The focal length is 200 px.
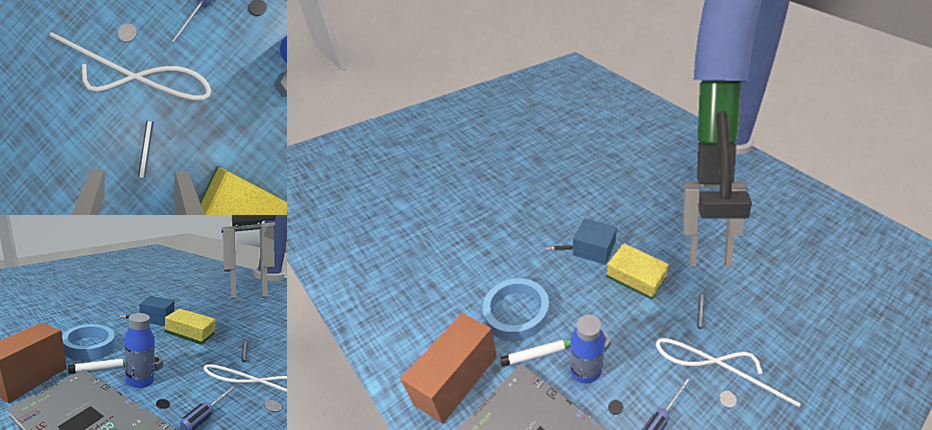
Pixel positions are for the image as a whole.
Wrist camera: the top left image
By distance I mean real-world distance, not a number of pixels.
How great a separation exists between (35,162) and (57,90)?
0.297 feet

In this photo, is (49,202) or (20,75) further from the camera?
(20,75)

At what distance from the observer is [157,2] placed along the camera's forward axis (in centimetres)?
24.6

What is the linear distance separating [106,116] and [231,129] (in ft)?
0.47

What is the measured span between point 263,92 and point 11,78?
0.994ft

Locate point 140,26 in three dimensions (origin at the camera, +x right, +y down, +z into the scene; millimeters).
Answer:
(-4, -99, 244)

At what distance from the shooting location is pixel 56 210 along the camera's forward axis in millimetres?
228

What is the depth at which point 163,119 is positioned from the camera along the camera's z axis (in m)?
0.23

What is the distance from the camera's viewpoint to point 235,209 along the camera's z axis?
0.577ft

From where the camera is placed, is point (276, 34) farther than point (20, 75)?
No

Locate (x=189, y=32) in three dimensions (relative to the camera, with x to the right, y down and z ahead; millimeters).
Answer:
(55, -89, 237)

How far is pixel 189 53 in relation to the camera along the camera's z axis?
23.3cm

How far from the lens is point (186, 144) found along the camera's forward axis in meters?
0.22

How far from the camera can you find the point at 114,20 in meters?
0.25

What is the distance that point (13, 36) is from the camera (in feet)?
0.86

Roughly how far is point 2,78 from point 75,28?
0.11 m
